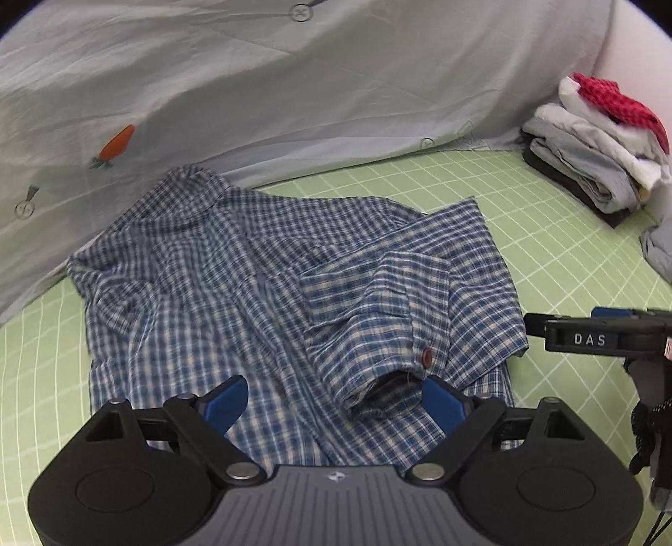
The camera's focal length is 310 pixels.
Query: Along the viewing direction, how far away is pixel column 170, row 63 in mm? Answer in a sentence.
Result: The z-distance from the camera to pixel column 170, row 63 is 228 mm.
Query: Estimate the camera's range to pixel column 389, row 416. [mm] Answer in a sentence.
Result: The range from the camera to pixel column 389, row 416 is 211 mm.
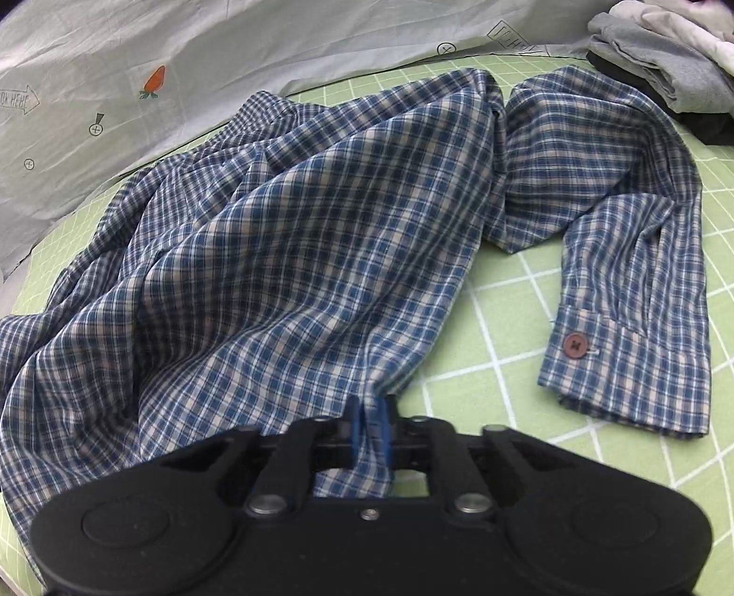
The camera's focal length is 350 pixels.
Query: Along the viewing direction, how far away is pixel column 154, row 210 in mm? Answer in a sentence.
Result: The z-distance from the camera to pixel column 154, row 210 is 292 mm.
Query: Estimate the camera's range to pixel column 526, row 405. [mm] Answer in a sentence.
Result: The range from the camera to pixel column 526, row 405 is 150 mm.
